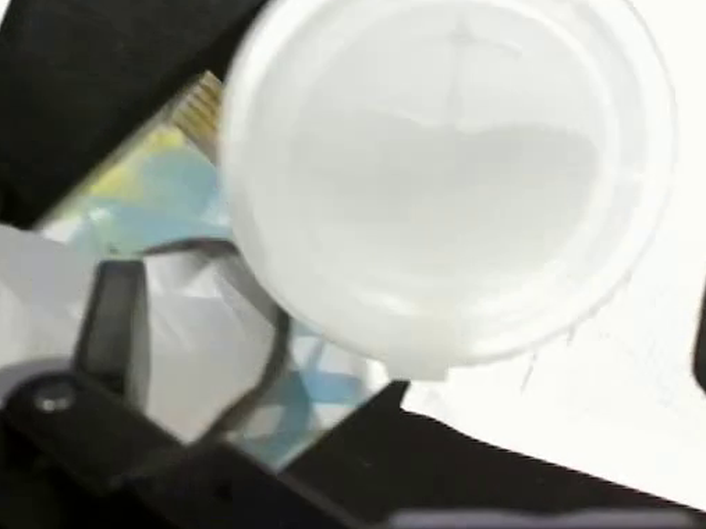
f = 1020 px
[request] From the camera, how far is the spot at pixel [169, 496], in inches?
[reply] Maybe 3.6 in.
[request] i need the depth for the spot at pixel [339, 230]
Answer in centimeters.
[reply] Maybe 24.7 cm.
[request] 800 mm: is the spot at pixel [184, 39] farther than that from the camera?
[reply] no
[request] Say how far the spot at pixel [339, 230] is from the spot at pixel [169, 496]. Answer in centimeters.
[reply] I get 16.0 cm.
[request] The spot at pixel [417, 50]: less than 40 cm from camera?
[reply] yes
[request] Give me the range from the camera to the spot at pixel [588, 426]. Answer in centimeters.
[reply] The spot at pixel [588, 426] sits about 48.4 cm away.
